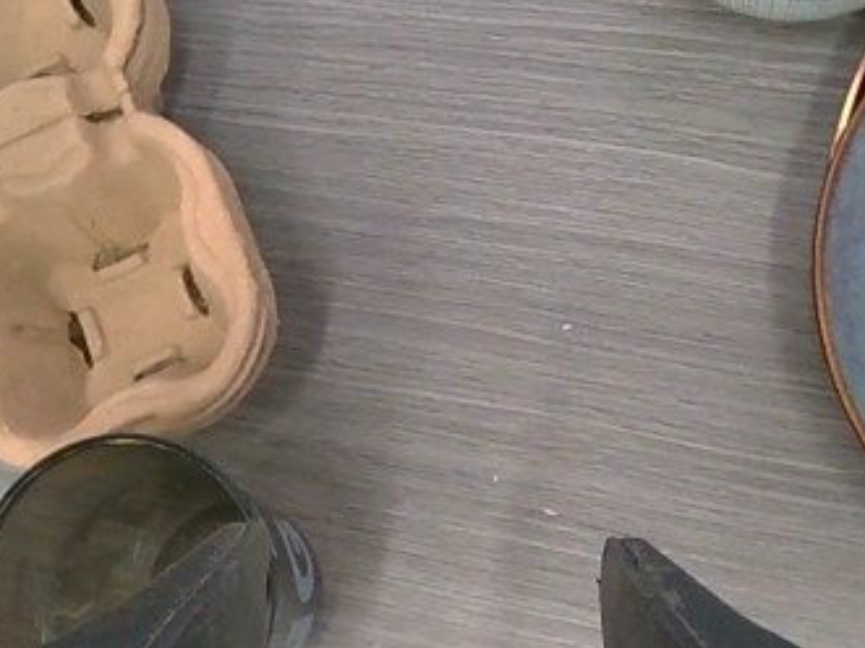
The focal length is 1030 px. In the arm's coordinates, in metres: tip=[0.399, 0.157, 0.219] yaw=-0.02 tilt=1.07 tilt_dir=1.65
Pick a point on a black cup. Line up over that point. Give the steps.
Black cup: at (97, 518)
Going straight down, the gripper lands at: (548, 601)
Error right in the image ≈ -0.132 m
Error up in the image ≈ 0.022 m
Image right, in the arm's axes = (cos(yaw), sin(yaw)) = (cos(-0.02), sin(-0.02)) = (1.000, -0.020)
Image up, in the arm's axes = (-sin(yaw), cos(yaw)) = (0.020, 1.000)
Move = error right * image right + error up * image up = -0.132 * (1.000, -0.020) + 0.022 * (0.020, 1.000) = (-0.132, 0.025) m
Target = tip + move = (0.399, 0.157) + (-0.132, 0.025) = (0.267, 0.182) m
Length of the move = sqrt((-0.132)^2 + 0.025^2) = 0.134 m
Lined up already (within 0.02 m)? 0.134 >= 0.02, so no
